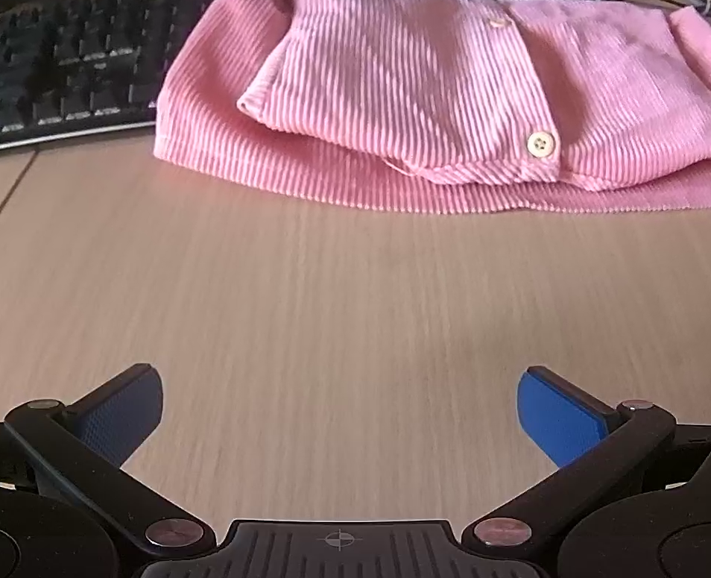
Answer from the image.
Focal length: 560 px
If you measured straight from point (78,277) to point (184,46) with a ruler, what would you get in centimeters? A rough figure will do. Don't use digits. Fourteen centimetres.
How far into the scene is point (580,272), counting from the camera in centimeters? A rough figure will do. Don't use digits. Twenty-four centimetres.
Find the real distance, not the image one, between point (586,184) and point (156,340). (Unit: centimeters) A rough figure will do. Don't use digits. Twenty-one centimetres.
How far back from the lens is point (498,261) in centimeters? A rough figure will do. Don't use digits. Twenty-four centimetres.
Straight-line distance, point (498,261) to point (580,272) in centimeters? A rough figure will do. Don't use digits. Four centimetres.
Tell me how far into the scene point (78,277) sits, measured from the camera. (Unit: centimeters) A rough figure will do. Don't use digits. Twenty-three centimetres.
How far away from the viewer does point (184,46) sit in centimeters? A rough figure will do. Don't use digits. Twenty-eight centimetres.
